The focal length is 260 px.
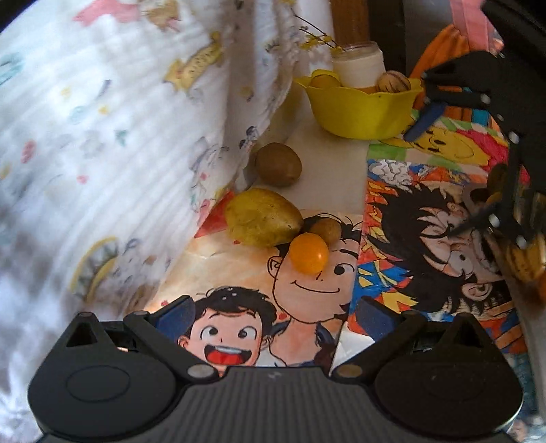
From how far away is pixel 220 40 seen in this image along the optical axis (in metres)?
0.144

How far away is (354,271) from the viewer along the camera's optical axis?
0.676ft

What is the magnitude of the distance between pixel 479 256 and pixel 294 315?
0.191m

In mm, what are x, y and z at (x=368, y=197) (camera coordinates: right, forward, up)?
(106, 271, 44)

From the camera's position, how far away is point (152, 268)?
144 millimetres

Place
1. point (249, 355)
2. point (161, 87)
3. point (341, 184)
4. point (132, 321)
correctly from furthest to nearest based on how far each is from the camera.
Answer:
point (341, 184), point (249, 355), point (161, 87), point (132, 321)

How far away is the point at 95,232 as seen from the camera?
96 mm

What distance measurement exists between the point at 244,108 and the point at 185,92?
0.404 ft

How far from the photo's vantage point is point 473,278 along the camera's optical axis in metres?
0.175

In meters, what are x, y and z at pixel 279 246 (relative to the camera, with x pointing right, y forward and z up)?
(0.005, 0.240, -0.009)

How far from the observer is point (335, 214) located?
0.856 feet

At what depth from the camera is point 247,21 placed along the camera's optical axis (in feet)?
0.673

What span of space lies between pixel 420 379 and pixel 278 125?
388mm

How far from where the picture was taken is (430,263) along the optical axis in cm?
19.6

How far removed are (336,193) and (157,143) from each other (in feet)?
0.702

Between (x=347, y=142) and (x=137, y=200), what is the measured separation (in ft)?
1.128

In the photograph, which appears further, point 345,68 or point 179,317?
point 345,68

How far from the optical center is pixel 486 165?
0.297 m

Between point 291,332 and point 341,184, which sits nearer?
point 291,332

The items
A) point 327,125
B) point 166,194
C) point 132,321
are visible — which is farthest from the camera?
point 327,125

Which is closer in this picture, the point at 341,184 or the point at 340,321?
the point at 340,321

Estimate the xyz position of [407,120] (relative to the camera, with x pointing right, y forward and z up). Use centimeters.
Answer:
(21.6, 33.8, 18.8)

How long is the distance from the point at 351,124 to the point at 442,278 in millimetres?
257
